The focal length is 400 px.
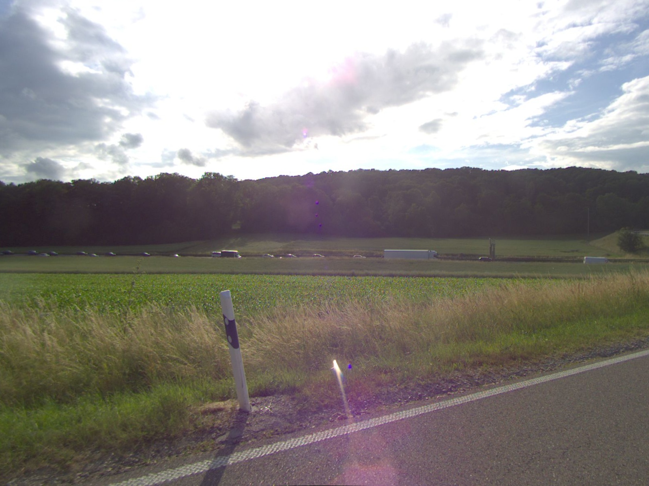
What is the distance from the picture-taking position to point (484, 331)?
7.03m

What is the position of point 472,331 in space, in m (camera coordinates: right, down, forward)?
(2.68, 1.54, 7.21)

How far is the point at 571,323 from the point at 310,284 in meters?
22.7

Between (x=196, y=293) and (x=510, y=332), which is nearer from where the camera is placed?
(x=510, y=332)

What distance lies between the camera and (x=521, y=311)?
26.3ft

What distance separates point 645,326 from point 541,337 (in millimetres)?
3040

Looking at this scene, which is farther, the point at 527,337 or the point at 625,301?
the point at 625,301

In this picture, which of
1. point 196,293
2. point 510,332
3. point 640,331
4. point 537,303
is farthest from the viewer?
point 196,293

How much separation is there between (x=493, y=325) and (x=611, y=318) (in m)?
3.08

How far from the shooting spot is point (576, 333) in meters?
6.76

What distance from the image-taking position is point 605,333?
690 cm

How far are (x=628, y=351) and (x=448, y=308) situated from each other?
137 inches

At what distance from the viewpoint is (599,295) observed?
32.9 feet

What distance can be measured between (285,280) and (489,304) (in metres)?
27.6

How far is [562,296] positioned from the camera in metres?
9.21

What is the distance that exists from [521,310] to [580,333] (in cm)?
135

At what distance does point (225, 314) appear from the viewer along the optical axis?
11823 mm

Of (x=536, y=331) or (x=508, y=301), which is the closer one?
(x=536, y=331)

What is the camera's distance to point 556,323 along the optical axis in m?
7.79

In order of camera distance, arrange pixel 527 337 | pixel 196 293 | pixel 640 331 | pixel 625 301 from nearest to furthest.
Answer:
pixel 527 337
pixel 640 331
pixel 625 301
pixel 196 293

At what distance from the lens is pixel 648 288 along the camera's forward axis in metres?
11.1

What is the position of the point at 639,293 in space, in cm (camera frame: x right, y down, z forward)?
(865, 133, 1096)

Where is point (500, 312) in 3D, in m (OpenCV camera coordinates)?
(3.58, 1.36, 8.10)
